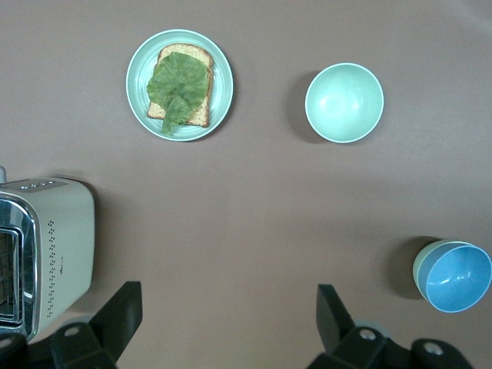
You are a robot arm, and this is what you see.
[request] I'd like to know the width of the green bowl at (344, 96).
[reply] about 13.3 centimetres
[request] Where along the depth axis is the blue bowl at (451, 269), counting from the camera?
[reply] about 58.6 centimetres
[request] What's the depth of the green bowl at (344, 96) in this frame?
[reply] about 55.2 centimetres
